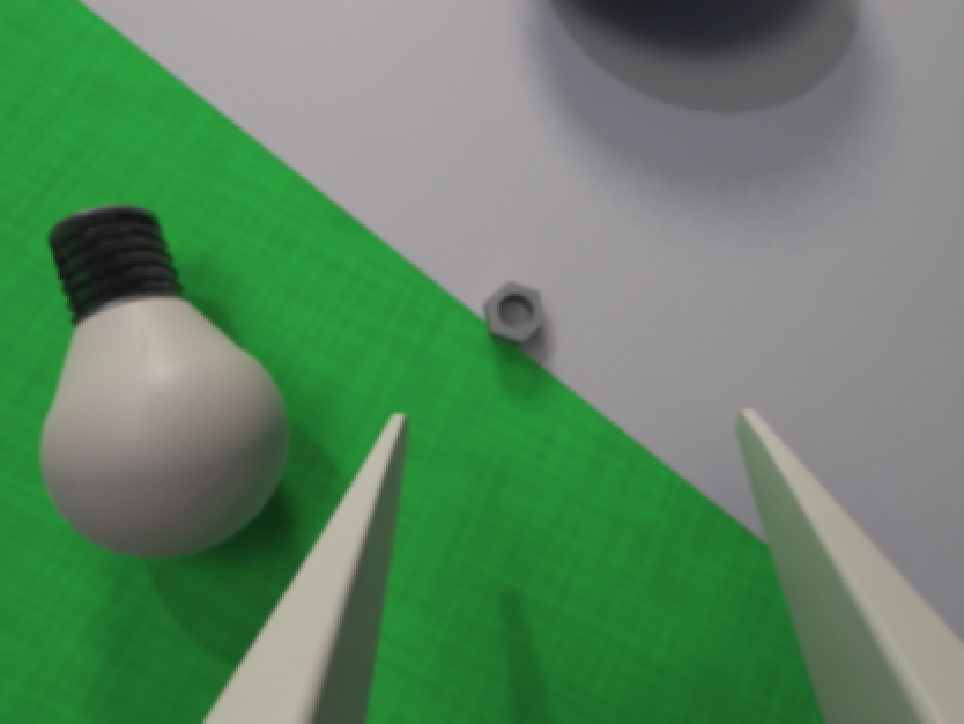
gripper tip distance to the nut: 0.06 m.
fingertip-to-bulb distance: 0.09 m.
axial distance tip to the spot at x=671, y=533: 0.02 m.
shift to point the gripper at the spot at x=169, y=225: 0.11 m to the left, 0.01 m up.
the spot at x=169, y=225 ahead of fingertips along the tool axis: 0.07 m.
